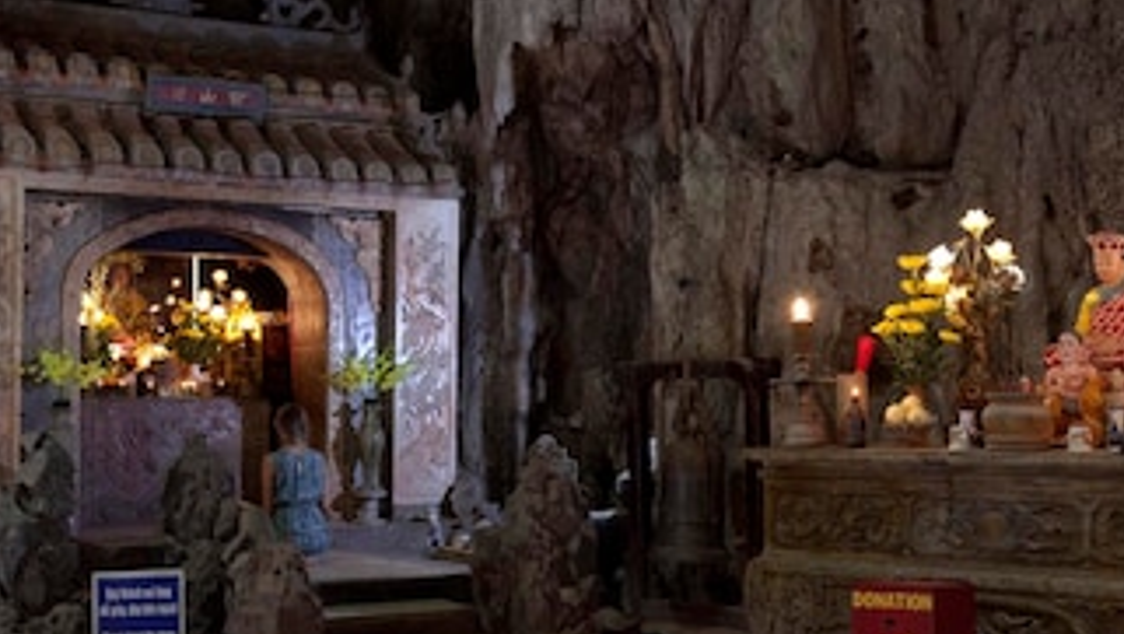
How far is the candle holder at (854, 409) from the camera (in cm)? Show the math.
Edges: (852, 372), (855, 446)
Actual size ≈ 38.9 cm
Apparent size = √((855 - 852)² + (446 - 372)²) = 74 px
Focal length ≈ 1690 px
Distance from the camera = focal length · actual size / apparent size = 1690 · 38.9 / 74 = 888.4 cm
